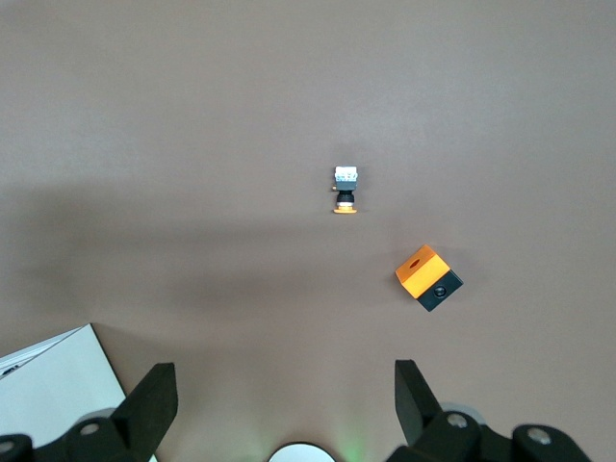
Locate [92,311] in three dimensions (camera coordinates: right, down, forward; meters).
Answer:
(-0.416, 0.151, 0.706)

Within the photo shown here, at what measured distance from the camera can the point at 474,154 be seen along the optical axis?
60.0 centimetres

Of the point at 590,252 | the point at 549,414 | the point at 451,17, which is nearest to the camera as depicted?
the point at 451,17

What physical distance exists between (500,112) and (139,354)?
2.538 feet

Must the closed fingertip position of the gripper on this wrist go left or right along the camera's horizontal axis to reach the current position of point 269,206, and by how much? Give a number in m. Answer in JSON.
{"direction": "left", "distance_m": 0.059}

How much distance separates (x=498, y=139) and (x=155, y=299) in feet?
2.16

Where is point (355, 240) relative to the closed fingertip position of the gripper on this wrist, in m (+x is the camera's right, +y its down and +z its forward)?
(0.088, -0.047, 0.478)

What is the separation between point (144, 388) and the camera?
0.13m

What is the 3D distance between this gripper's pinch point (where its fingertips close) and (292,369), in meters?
0.57

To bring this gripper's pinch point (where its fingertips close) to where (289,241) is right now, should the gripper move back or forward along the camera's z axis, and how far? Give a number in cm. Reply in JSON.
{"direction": "forward", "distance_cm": 48.7}

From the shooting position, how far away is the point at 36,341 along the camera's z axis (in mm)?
727

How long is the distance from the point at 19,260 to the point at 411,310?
735 mm

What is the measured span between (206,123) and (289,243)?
0.810 feet

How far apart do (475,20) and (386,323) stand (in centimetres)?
51.1

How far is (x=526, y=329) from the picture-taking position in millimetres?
648

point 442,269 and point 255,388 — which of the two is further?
point 255,388

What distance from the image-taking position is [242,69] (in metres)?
0.60

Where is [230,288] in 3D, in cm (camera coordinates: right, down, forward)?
(-14.5, 10.1, 67.6)

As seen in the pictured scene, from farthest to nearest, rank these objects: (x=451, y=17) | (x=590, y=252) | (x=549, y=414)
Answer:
(x=549, y=414) > (x=590, y=252) > (x=451, y=17)

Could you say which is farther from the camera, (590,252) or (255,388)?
(255,388)

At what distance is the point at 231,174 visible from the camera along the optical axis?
0.64m

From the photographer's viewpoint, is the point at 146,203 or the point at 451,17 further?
the point at 146,203

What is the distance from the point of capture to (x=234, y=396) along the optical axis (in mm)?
718

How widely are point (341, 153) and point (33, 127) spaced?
1.776 ft

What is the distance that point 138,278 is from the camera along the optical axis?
687mm

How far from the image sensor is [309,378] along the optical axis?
0.70 meters

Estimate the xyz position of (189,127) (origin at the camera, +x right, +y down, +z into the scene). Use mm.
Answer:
(-205, -178, 628)
